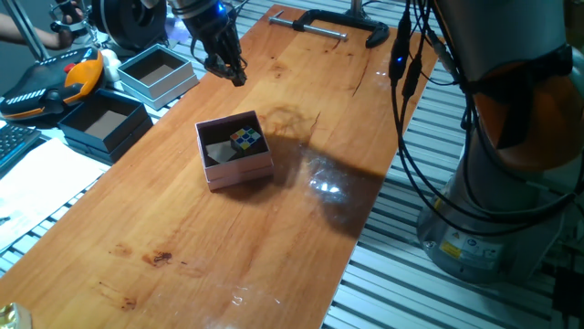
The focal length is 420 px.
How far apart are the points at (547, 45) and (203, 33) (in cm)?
51.2
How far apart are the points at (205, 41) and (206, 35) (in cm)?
1.3
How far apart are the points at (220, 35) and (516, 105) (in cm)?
50.5
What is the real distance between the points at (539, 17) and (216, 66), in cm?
49.4
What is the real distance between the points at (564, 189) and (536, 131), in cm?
9.1
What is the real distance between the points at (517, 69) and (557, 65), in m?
0.037
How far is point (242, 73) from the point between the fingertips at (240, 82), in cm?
2.0
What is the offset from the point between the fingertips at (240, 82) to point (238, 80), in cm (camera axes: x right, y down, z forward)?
-0.1, 0.1, -2.1
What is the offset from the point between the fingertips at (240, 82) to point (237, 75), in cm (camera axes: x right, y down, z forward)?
-0.2, -0.8, -2.9
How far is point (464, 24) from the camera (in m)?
0.469
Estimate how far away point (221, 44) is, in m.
0.750
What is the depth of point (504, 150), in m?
0.497
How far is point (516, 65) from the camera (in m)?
0.454
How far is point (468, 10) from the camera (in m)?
0.455
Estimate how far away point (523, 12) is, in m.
0.434
